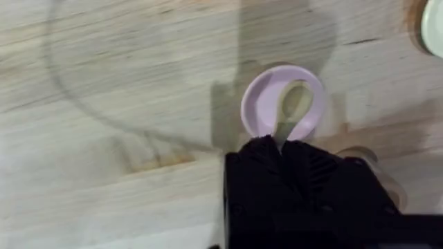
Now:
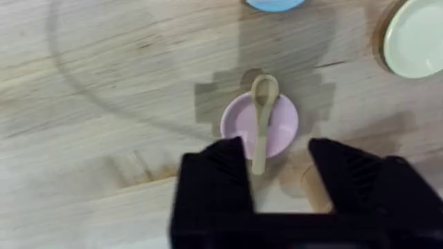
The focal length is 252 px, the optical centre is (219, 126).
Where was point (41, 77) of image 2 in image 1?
[49, 43]
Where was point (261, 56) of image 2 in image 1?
[289, 29]
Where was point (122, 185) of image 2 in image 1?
[129, 171]
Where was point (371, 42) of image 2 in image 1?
[407, 18]
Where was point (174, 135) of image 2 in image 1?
[189, 115]
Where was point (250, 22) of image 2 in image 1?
out of view
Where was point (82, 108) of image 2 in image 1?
[92, 80]
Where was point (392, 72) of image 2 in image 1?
[428, 52]
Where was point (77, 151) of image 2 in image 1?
[82, 130]
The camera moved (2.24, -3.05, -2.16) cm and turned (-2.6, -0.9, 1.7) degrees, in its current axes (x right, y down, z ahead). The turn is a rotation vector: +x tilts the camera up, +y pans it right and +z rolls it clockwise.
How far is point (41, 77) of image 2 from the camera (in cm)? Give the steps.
In image 1: (49, 43)
Lens distortion: small
Corrected for the turn = (49, 43) rotated by (2.6, 0.9, -1.7) degrees = (50, 36)
Disparity in y = 36 - 77 = -41 px
Pixels from centre = 36 - 126 = -90 px
Depth = (focal length · move down - pixels from centre · move ahead) / disparity = (252 · (-3.05) - (-90) · (-2.16)) / (-41) = (-768.6 - 194.4) / (-41) = -963 / (-41) = 23.5 cm
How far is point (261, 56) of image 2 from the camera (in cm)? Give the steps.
In image 1: (289, 29)
Lens distortion: small
Corrected for the turn = (289, 29) rotated by (2.6, 0.9, -1.7) degrees = (292, 13)
Disparity in y = 13 - 56 = -43 px
Pixels from centre = 13 - 126 = -113 px
Depth = (focal length · move down - pixels from centre · move ahead) / disparity = (252 · (-3.05) - (-113) · (-2.16)) / (-43) = (-768.6 - 244.08) / (-43) = -1012.68 / (-43) = 23.6 cm
